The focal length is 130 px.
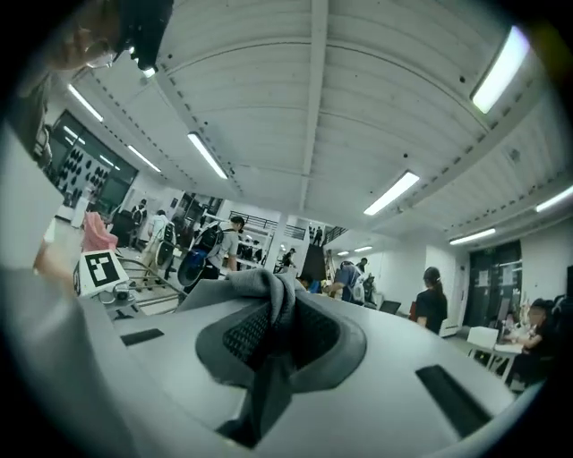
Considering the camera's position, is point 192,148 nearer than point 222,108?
No

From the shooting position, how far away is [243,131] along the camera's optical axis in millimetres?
1750

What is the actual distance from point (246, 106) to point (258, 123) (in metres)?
0.294

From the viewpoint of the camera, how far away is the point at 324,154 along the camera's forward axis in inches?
71.26

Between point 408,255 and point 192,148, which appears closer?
point 192,148

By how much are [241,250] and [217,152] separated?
2169mm

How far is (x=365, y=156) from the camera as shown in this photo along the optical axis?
1599 mm

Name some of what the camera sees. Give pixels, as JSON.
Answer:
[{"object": "fabric", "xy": [255, 287]}]

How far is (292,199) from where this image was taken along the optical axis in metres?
3.431

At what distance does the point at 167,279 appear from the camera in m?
2.380

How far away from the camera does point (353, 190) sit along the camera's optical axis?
2.394m

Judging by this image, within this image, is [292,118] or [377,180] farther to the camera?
[377,180]

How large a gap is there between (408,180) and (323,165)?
125.2 centimetres

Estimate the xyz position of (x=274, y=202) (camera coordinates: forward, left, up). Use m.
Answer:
(3.791, 0.334, 0.678)

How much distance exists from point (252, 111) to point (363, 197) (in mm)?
2427

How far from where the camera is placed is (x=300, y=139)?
5.528 feet

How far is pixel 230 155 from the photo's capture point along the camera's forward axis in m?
2.353

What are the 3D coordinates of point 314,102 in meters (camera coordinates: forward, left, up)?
(1.018, -0.277, 1.205)
